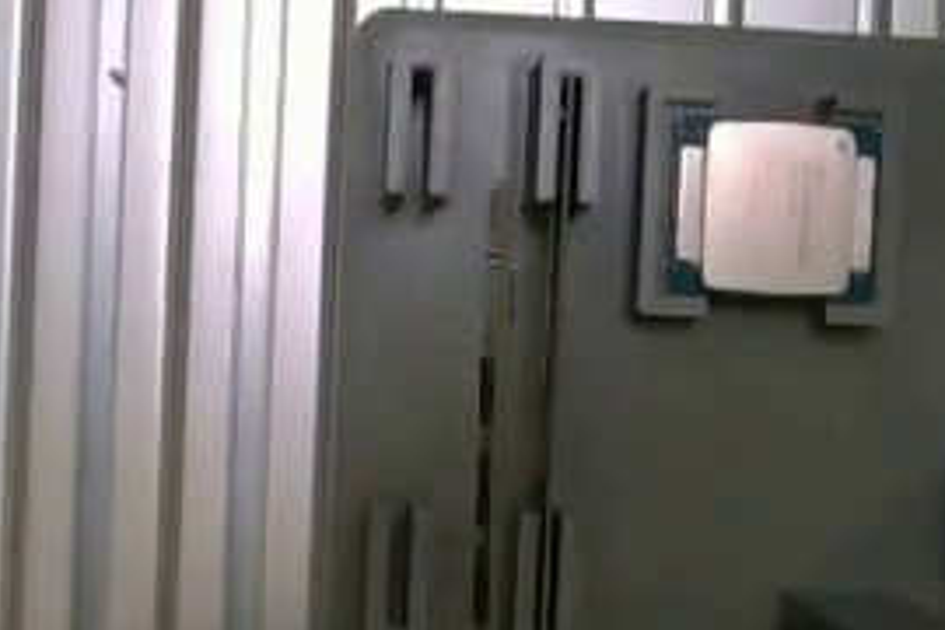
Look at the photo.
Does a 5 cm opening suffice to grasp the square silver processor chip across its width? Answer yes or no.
yes
